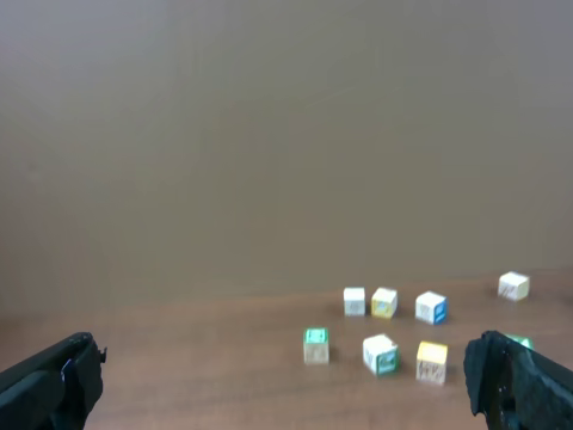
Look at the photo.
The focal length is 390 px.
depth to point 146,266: 65.0cm
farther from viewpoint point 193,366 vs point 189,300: point 189,300
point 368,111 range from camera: 59.2cm
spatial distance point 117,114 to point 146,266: 24.9cm
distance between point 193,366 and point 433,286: 40.7cm
